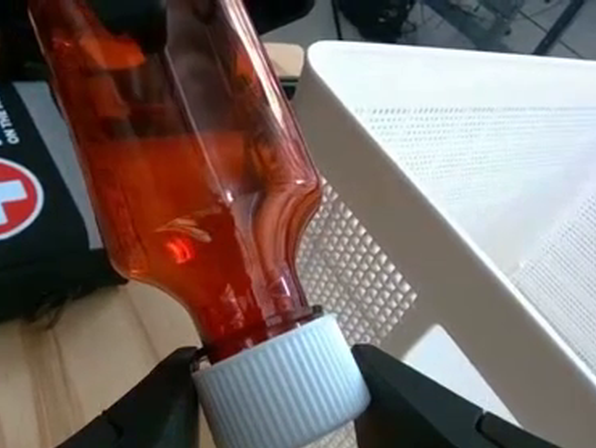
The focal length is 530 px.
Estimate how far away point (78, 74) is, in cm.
9.4
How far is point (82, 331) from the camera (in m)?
0.338
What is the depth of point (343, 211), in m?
0.174
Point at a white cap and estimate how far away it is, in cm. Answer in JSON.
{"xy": [279, 402], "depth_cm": 8.6}
